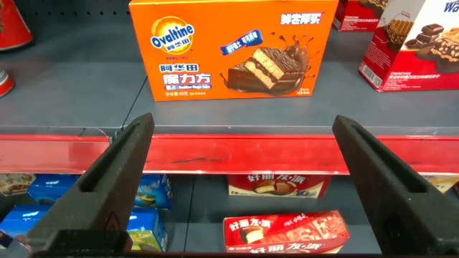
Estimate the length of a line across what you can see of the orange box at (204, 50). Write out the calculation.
Real size ~ 17.5 cm
Edges: (140, 50), (323, 50)
Size in the image = 323 - 140 = 183 px
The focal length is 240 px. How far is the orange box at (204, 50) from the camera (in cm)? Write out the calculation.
Depth = focal length * real size / size in the image = 240 * 17.5 / 183 = 23.0 cm
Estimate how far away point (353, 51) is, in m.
0.347
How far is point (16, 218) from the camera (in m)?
0.466
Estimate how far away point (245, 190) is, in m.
0.625
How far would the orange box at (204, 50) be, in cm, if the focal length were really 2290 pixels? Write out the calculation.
Depth = focal length * real size / size in the image = 2290 * 17.5 / 183 = 219.0 cm
